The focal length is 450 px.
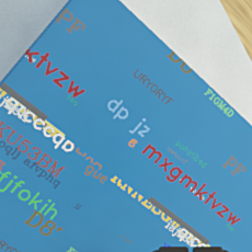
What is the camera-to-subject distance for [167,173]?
193 millimetres

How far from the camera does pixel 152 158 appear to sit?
191 mm

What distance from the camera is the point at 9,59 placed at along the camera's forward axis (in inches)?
8.33

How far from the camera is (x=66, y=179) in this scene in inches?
7.49

